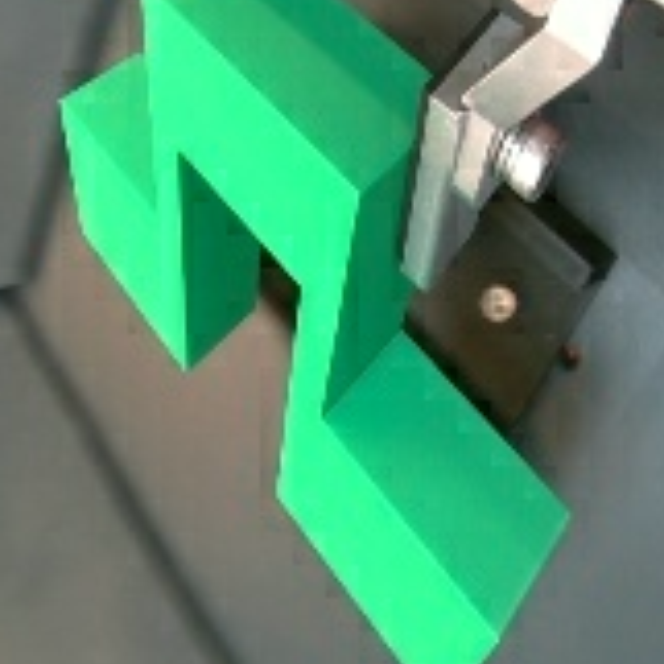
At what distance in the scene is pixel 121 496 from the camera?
366 millimetres

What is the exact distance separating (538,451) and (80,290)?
267mm

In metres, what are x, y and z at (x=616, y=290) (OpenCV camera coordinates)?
(0.097, -0.011, 0.227)

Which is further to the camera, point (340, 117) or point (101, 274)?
point (101, 274)

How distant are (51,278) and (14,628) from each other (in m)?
0.153

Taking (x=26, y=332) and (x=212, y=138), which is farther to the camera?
(x=26, y=332)

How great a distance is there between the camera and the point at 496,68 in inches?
4.20

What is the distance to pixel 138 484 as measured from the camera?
0.364 metres

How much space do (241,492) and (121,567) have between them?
83 millimetres

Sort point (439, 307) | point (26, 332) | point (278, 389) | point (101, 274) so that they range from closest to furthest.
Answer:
point (439, 307) → point (278, 389) → point (101, 274) → point (26, 332)

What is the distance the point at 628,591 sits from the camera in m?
0.236

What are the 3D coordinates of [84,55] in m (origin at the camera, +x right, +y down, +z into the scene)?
(-0.141, -0.118, 0.349)

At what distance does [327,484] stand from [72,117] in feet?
0.379

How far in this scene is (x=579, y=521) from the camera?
0.242 metres

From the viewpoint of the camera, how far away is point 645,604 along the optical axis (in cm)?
23.3

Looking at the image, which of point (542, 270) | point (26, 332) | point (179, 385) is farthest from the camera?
point (26, 332)

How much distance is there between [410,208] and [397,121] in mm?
13

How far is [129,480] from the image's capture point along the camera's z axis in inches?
14.49

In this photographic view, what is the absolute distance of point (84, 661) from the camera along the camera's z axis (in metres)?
0.333

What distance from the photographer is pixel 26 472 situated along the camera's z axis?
369 mm

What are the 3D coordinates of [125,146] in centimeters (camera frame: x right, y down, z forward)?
(-6.3, -4.2, 18.9)

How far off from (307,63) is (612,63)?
0.139 metres
